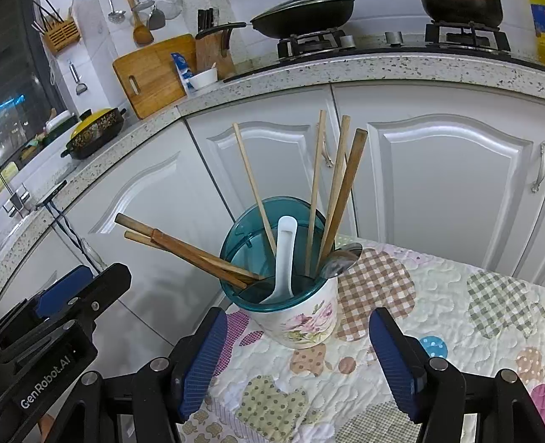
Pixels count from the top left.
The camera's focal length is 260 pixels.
Input: Measured from the camera, is the surface at (450,49) farther than the surface at (102,103)?
[A] Yes
[B] No
Output: B
Input: Which sits closer to the camera, the surface at (87,171) or the surface at (360,410), in this frame?
[A] the surface at (87,171)
[B] the surface at (360,410)
Output: B
Input: Out of the surface at (262,222) and the surface at (364,111), which is closer in?
[A] the surface at (364,111)
[B] the surface at (262,222)
Output: B
Input: Is the surface at (160,136) more distant from the camera than 30 cm?
[A] No
[B] Yes
Output: B
Input: From the surface at (360,410), how far is the surface at (160,136)?
[A] 33.1 cm
[B] 72.3 cm
Output: B
Input: how far between the surface at (87,171) and the surface at (450,49)
[A] 13.4 cm
[B] 44.4 cm
[C] 24.4 cm
[D] 80.8 cm
Output: D
